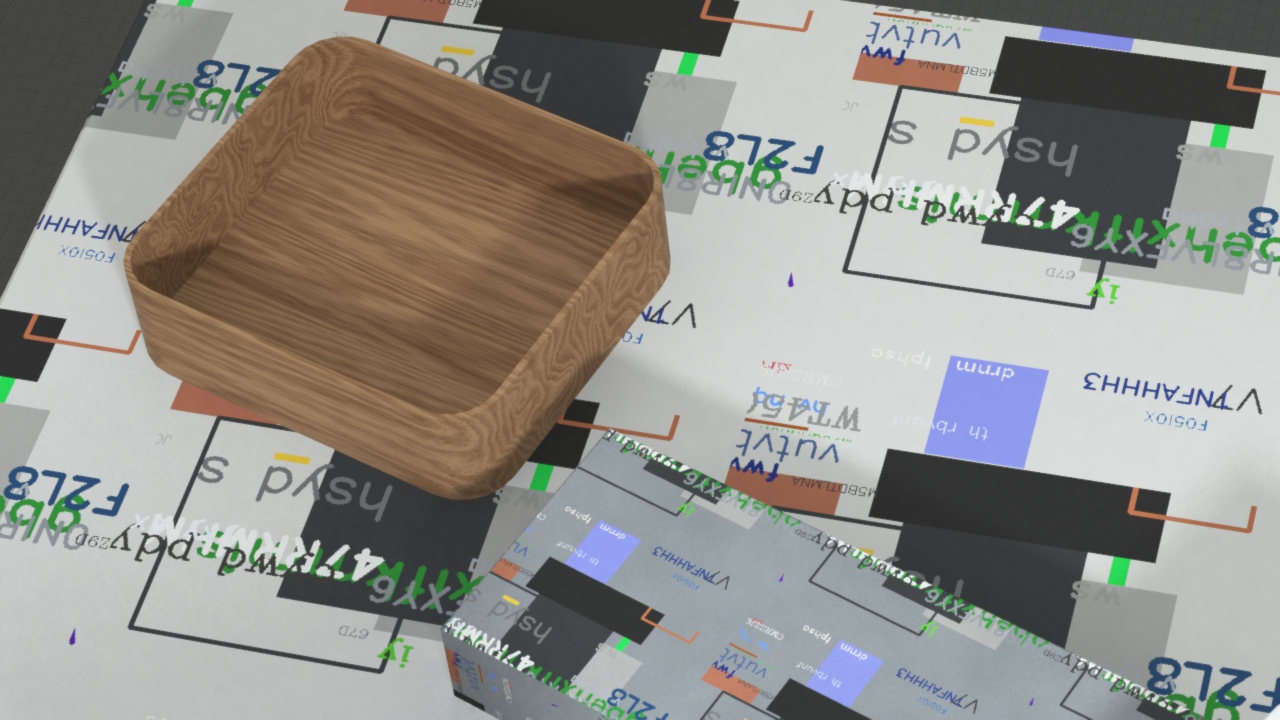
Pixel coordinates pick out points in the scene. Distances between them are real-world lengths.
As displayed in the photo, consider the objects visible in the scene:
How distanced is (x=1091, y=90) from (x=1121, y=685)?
249mm

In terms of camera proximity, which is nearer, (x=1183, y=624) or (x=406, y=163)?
(x=1183, y=624)

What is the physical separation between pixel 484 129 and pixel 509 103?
0.021 meters

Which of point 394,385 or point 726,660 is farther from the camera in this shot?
point 394,385

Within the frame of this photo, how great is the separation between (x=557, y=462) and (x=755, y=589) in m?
0.100

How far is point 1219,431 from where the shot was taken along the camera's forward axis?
109.6 cm

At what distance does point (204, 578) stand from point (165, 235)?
0.112m

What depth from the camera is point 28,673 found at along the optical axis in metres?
1.076

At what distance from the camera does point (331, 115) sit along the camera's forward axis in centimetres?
119.7

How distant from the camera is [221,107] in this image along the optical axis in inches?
47.71

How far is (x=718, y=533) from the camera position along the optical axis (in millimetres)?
1046

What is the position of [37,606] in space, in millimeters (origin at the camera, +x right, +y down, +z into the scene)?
(-172, 70, 1091)

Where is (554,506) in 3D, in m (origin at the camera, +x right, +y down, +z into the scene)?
(-0.024, 0.041, 1.056)

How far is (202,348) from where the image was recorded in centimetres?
111.9

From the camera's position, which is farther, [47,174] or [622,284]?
[47,174]

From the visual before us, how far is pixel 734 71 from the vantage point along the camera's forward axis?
120.3cm

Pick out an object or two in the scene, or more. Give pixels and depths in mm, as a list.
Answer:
- tray (401, 265): 1158 mm

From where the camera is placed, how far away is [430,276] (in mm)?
1155
